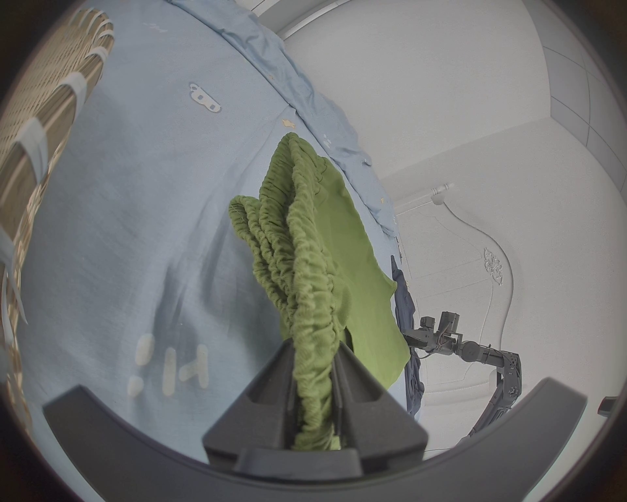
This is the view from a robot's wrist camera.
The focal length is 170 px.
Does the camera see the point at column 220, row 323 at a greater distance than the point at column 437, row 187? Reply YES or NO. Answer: NO
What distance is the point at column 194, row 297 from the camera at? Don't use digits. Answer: eighty-nine millimetres
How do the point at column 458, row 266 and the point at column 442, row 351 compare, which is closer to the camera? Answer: the point at column 442, row 351
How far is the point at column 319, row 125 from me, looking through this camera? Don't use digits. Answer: four hundred six millimetres
